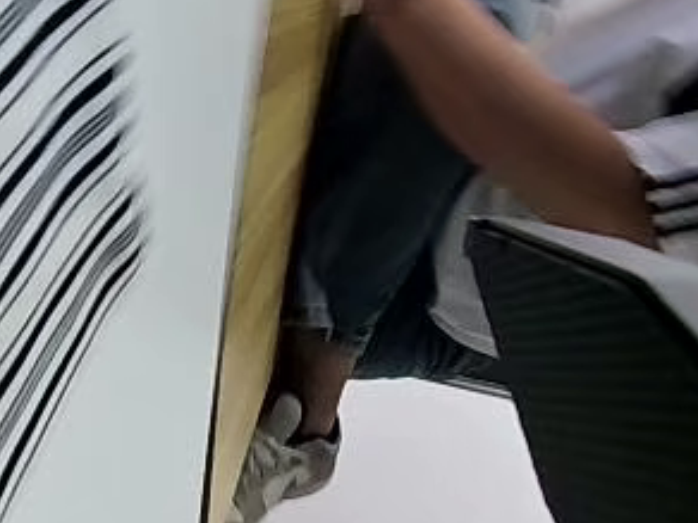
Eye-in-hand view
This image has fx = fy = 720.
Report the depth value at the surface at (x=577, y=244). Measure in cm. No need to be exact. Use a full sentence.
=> The camera is separated from the surface at (x=577, y=244) by 9 centimeters.
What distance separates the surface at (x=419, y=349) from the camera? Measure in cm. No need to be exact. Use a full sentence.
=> Along the camera's viewing axis, the surface at (x=419, y=349) is 82 centimeters out.
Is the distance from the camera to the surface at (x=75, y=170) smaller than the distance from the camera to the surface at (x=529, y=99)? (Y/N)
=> Y.
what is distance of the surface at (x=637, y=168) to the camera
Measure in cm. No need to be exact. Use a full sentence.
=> In this image, the depth of the surface at (x=637, y=168) is roughly 62 centimeters.
